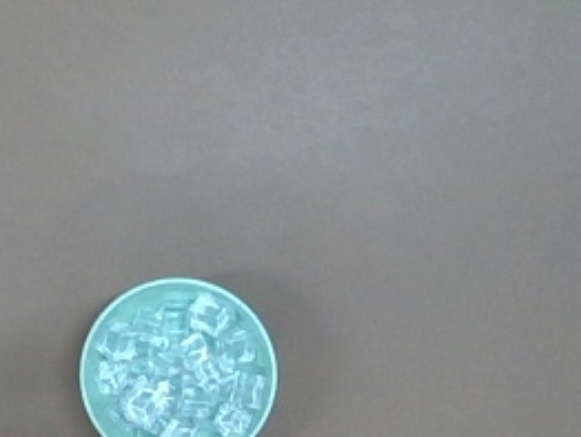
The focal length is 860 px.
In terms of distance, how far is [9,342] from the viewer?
61.5cm

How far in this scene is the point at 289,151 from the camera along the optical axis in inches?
24.95

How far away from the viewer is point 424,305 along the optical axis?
64.5cm

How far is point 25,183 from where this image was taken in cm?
61.5

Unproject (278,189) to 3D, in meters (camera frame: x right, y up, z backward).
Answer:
(-0.010, 0.020, -0.633)

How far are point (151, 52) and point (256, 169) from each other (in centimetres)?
11.3

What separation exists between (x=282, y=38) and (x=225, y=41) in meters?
0.041

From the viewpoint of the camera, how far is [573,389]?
2.157 ft

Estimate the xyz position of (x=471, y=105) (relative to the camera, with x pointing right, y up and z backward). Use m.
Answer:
(0.126, 0.079, -0.646)

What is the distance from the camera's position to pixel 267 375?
1.927 feet

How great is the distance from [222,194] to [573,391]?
29.7cm

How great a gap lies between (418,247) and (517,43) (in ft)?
0.523

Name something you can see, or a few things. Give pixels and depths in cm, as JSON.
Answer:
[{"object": "round pale-green bowl", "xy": [98, 393], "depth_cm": 57.8}]

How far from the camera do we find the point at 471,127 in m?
0.647

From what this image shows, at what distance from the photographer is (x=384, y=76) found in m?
0.640

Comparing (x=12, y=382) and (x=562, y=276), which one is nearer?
(x=12, y=382)
